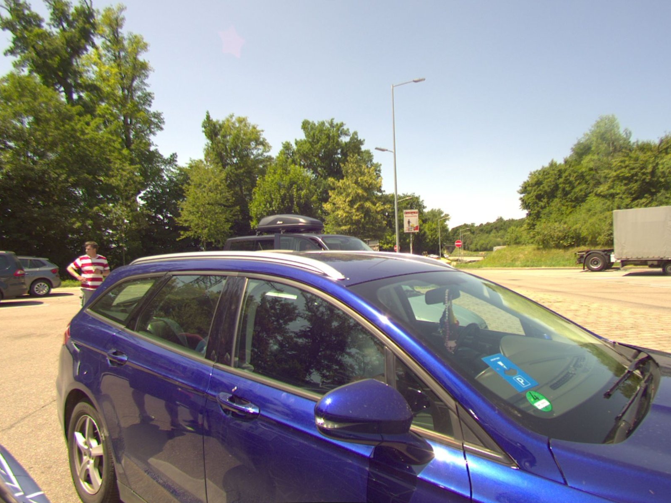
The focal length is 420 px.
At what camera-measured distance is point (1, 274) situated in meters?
12.9

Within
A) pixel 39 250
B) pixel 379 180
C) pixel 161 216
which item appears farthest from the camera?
pixel 161 216

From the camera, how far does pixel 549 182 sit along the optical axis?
46.2 m

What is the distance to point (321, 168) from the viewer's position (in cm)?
7598

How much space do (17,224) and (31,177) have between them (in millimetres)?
2764

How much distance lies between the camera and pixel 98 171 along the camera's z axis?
27377mm

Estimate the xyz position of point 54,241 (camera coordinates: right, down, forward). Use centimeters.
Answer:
(-1819, -61, 2695)

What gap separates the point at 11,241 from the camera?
25462 millimetres

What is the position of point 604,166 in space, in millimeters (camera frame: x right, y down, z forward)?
(27708, -8546, 43289)

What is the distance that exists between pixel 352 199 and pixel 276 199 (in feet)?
38.1

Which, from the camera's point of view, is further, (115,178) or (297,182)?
(297,182)

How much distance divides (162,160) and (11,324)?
3673 centimetres

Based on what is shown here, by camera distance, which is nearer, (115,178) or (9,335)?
(9,335)

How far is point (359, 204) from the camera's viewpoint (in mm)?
23557

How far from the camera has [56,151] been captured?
2530 cm

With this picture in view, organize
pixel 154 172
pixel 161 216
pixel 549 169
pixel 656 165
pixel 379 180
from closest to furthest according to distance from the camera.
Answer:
pixel 379 180 < pixel 656 165 < pixel 161 216 < pixel 154 172 < pixel 549 169

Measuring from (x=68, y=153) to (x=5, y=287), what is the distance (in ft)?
64.0

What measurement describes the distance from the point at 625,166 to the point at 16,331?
44.7 m

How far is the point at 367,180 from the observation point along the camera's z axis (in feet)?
79.6

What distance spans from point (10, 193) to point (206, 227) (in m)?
12.4

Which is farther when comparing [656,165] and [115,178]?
[656,165]

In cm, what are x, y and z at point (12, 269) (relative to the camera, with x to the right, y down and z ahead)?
(-1011, 55, 1304)

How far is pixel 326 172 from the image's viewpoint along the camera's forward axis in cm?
7100
